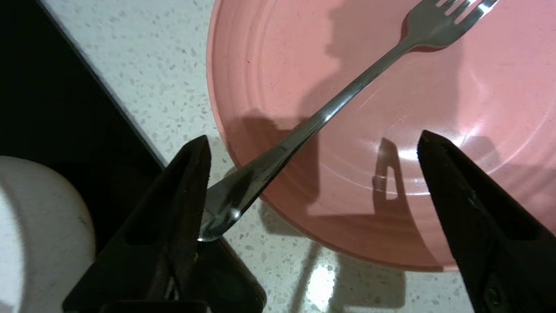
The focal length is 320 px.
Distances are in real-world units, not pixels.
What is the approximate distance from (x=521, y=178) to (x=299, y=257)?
11.3 cm

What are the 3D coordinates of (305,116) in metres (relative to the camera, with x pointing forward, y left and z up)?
(0.169, -0.014, 0.021)

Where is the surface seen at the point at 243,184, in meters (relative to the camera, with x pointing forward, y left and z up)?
(0.146, 0.016, -0.013)

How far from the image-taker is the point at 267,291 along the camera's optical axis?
0.171 metres

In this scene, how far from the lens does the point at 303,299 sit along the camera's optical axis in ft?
0.545

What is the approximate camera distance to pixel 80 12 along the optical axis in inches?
8.14

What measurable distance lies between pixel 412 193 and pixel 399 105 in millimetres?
44

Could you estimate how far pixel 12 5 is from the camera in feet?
0.688

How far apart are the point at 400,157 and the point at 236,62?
95 millimetres

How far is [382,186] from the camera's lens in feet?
0.526

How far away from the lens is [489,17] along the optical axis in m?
0.154

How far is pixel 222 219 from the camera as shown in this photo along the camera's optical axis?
0.144 metres

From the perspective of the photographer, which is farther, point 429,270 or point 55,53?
point 55,53

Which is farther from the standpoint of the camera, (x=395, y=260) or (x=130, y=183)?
(x=130, y=183)

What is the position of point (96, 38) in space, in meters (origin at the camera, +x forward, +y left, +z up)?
(0.204, 0.113, 0.074)

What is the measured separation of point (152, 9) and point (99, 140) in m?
0.085

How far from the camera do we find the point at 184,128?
0.188 metres

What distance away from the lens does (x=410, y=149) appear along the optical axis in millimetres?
160

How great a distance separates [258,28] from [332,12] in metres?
0.040

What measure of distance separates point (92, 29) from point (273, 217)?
0.163 m
